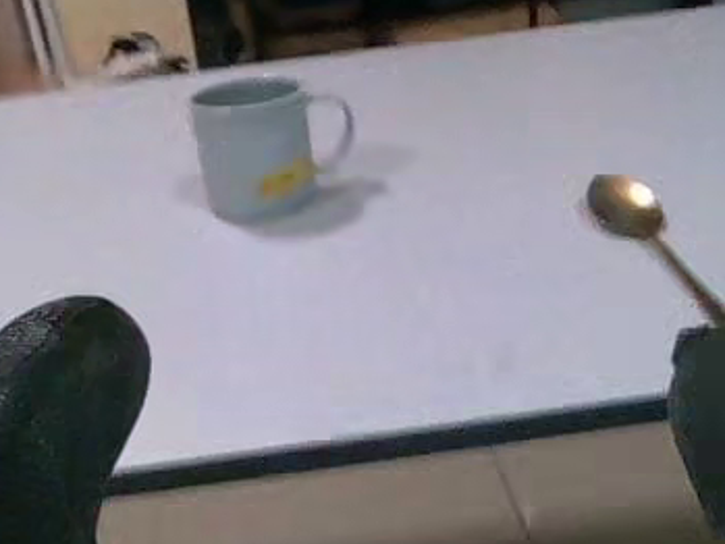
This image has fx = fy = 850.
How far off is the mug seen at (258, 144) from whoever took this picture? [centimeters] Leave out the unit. 55.0
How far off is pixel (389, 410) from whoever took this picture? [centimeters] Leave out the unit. 38.5
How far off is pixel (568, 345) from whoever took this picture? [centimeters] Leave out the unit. 41.8
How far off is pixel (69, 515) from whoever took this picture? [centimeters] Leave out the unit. 7.3
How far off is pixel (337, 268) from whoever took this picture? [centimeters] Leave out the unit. 50.6
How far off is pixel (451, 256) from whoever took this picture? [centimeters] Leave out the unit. 50.9
